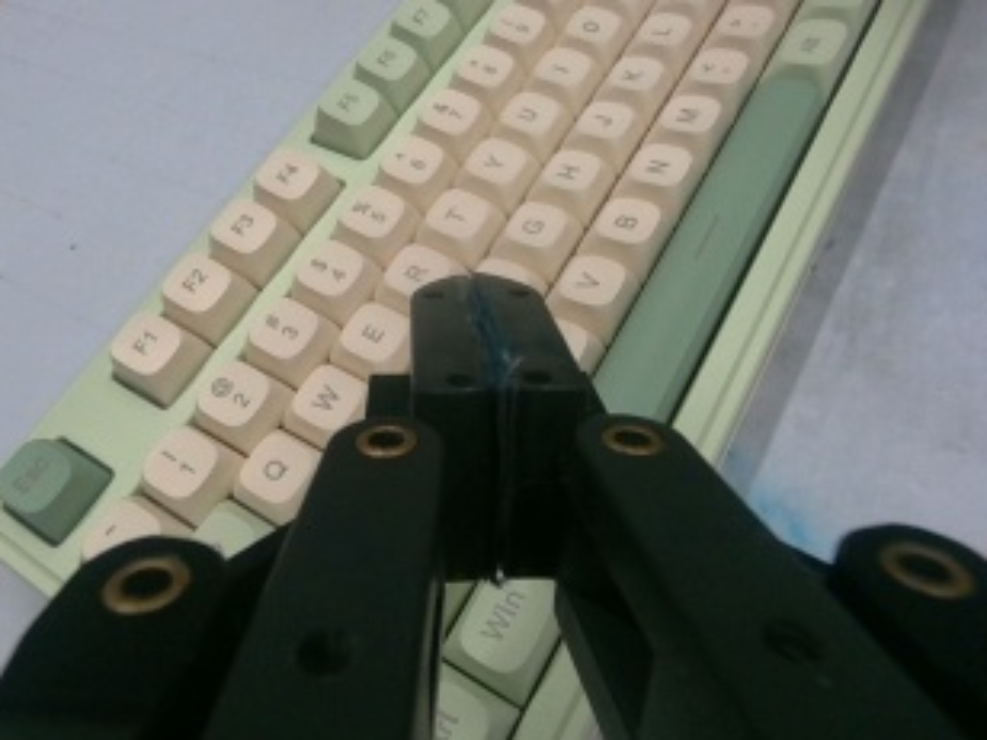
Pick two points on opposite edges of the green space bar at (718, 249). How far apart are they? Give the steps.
Real span: about 1.7 cm
Opposite edges: (677, 228), (745, 263)
Apparent span = sqrt((745 - 677)^2 + (263 - 228)^2) = 76 px
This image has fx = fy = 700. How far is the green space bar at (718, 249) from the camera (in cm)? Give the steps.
Depth = focal length * real span / apparent span = 700 * 1.7 / 76 = 15.7 cm
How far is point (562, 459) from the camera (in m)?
0.083
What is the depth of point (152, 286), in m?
0.226
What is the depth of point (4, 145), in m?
0.282
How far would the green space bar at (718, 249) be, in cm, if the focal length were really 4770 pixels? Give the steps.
Depth = focal length * real span / apparent span = 4770 * 1.7 / 76 = 106.7 cm
